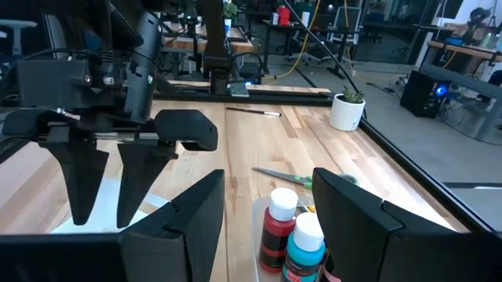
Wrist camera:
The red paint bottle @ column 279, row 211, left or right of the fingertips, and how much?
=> Estimate: 1.7 cm to the right.
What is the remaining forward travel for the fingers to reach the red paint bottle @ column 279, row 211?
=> The red paint bottle @ column 279, row 211 is 10.7 cm ahead.
